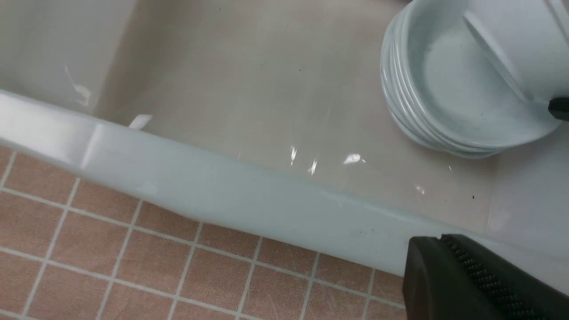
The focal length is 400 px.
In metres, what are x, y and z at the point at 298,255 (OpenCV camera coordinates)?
(0.010, 0.075, 0.329)

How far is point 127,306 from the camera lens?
0.998ft

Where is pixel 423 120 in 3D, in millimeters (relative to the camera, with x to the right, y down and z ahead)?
(99, -32, 289)

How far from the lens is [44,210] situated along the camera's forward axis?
0.304m

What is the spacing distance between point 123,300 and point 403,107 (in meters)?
0.254

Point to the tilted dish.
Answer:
(515, 40)

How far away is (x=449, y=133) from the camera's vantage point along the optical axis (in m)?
0.286

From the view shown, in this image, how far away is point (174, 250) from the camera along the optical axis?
1.033 ft

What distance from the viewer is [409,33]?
0.933ft

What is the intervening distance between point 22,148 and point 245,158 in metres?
0.180

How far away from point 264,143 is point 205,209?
0.165 meters

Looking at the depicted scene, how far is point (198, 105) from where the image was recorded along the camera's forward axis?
330mm

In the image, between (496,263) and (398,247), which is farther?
(398,247)

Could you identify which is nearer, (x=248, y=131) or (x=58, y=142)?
(x=58, y=142)

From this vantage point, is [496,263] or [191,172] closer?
[496,263]

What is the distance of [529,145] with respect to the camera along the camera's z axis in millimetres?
337

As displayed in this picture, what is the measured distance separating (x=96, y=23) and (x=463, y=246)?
12.85 inches

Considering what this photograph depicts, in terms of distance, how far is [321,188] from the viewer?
18.3 cm
